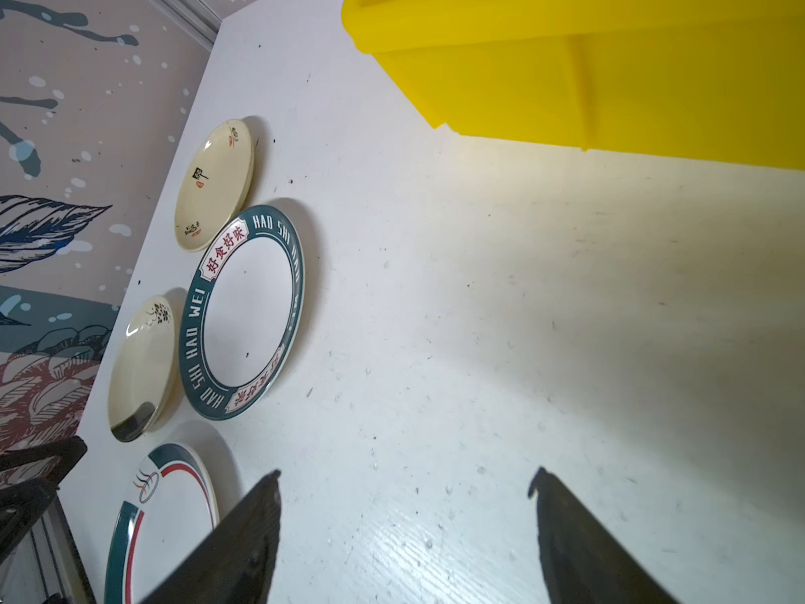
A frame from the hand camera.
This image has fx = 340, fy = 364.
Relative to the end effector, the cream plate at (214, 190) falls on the left.
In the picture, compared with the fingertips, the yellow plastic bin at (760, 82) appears higher.
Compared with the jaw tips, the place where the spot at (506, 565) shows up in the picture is lower.
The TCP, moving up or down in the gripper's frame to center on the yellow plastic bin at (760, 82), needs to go 9.7 cm up.
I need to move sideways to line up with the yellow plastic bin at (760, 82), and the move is 10.9 cm to the right.
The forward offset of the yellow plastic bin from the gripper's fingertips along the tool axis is 6.1 cm.
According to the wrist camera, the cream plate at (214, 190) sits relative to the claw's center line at 1.4 cm up.
